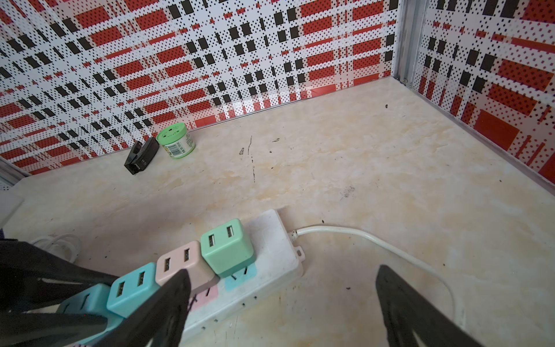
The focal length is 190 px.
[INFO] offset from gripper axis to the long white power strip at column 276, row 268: 3 millimetres left, then 85 millimetres down.
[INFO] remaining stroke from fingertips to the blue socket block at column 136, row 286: 47 millimetres.
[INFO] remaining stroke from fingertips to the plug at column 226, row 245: 67 millimetres.
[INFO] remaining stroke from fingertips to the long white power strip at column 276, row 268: 72 millimetres.
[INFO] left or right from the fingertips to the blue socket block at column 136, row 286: Left.
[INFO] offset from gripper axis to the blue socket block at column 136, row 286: 125 millimetres left, then 73 millimetres down.
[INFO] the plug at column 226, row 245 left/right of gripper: Left.
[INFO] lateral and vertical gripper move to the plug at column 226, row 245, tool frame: 48 millimetres left, then 49 millimetres down.
